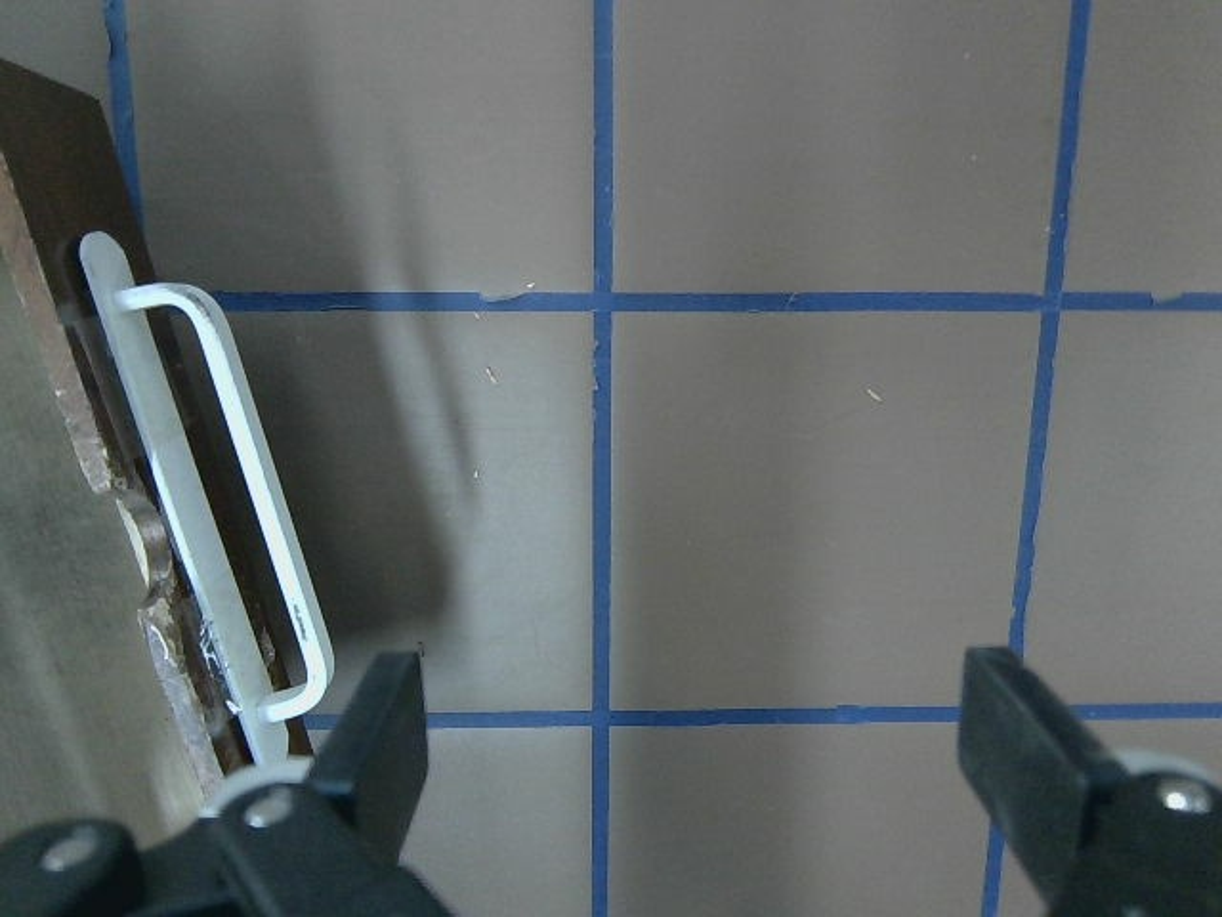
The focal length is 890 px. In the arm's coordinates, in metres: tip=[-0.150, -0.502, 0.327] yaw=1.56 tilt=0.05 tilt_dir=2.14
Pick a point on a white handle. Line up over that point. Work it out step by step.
White handle: pixel (121, 300)
Where the gripper would land: (633, 422)
Gap right in the picture ≈ -0.179 m
Gap up in the picture ≈ 0.068 m
Picture right, in the arm's axes = (cos(yaw), sin(yaw)) = (cos(1.56), sin(1.56)) = (0.011, 1.000)
Picture up, in the arm's axes = (-sin(yaw), cos(yaw)) = (-1.000, 0.011)
Move = gap right * picture right + gap up * picture up = -0.179 * (0.011, 1.000) + 0.068 * (-1.000, 0.011) = (-0.070, -0.178) m
New position = tip + move = (-0.150, -0.502) + (-0.070, -0.178) = (-0.220, -0.680) m
Length of the move = sqrt((-0.070)^2 + (-0.178)^2) = 0.191 m
Lined up before the move (within 0.02 m)? 0.191 >= 0.02, so no
